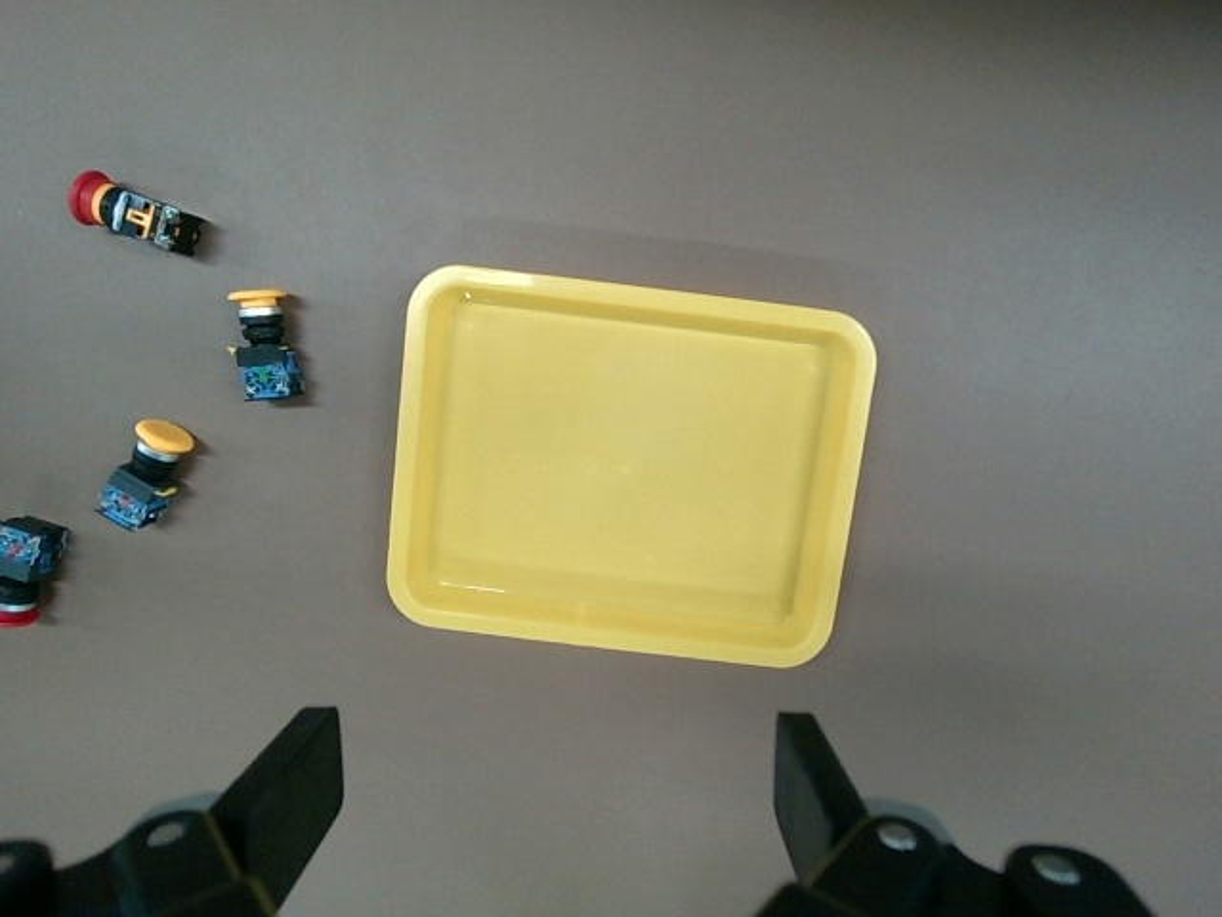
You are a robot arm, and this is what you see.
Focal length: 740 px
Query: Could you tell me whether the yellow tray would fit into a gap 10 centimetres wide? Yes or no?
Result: No.
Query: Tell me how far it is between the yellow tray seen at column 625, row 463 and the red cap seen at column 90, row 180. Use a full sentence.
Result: The vector from the yellow tray seen at column 625, row 463 to the red cap seen at column 90, row 180 has a length of 42.2 centimetres.
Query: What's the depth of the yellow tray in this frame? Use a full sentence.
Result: The estimated depth of the yellow tray from the camera is 56.1 centimetres.
